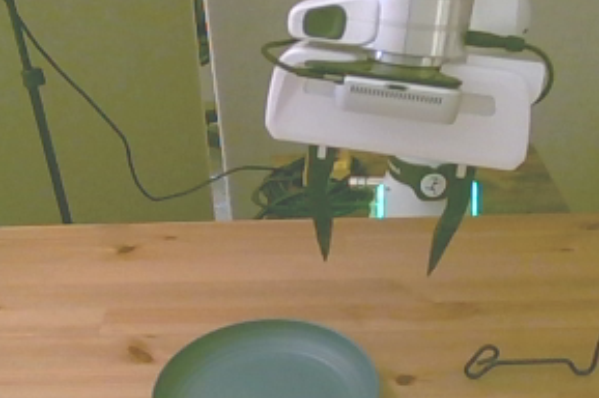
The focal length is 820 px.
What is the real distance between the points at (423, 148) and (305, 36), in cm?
12.0
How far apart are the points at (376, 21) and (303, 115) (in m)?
0.093
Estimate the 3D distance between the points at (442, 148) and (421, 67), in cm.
6.4
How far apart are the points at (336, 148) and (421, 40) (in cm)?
11.1
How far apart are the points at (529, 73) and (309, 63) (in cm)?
16.0
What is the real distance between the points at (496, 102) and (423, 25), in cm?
8.3
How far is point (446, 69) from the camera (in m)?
0.586
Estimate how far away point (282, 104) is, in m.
0.616
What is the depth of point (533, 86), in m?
0.595
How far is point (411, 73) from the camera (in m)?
0.579
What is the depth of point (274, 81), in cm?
60.7
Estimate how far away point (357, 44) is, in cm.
57.2
